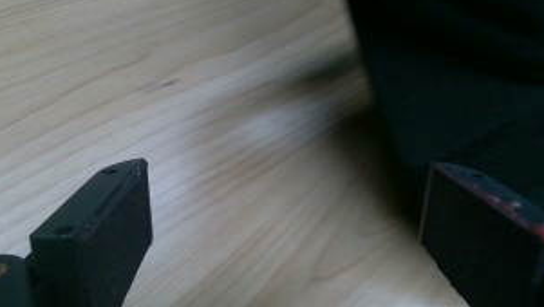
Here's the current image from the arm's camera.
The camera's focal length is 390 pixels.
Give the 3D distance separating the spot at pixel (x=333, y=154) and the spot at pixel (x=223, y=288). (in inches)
3.3 inches.
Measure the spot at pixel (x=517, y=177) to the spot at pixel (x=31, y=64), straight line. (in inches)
8.0 inches.
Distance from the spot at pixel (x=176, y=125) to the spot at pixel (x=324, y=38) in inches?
4.6 inches.
